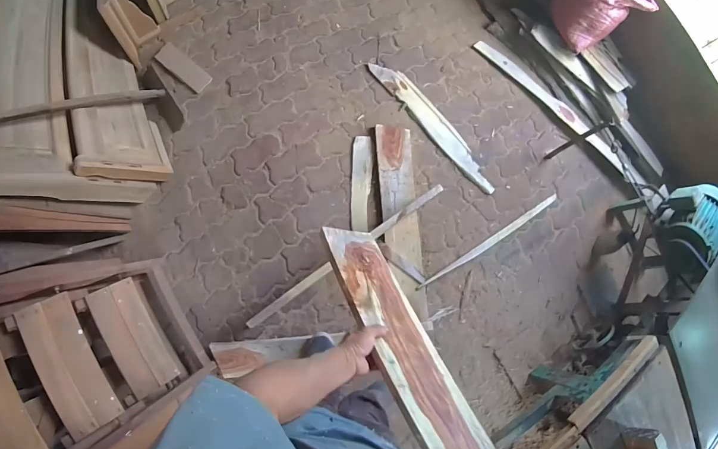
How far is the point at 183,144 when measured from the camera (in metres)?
1.425

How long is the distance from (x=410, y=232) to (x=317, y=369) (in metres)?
0.950

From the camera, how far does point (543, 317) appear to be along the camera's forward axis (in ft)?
4.795

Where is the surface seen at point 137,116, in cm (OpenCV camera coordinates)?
(-93.7, -42.8, 126.7)

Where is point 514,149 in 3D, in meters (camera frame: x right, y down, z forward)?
(0.716, -0.353, 1.575)

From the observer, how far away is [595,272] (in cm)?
149.2

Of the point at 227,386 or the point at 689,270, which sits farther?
the point at 689,270

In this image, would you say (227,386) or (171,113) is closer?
(227,386)

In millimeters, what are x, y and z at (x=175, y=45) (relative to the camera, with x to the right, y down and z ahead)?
(-935, -845, 1471)

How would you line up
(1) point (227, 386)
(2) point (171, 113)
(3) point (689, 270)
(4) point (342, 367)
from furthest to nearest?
(2) point (171, 113) > (3) point (689, 270) > (4) point (342, 367) > (1) point (227, 386)

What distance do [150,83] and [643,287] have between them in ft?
9.000

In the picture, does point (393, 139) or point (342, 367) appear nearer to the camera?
point (342, 367)

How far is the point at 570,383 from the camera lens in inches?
42.95

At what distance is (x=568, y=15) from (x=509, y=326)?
1.564 metres

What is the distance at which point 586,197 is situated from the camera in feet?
5.301

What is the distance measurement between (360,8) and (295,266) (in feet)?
4.181

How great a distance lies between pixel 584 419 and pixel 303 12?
1.910 m

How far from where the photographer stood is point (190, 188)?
1382 millimetres

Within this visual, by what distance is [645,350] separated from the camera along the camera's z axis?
2.015 ft

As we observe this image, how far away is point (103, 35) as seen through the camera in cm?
117.4

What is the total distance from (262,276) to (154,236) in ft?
1.651

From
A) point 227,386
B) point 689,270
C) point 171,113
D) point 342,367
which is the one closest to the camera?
point 227,386

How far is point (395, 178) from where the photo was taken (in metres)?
1.446
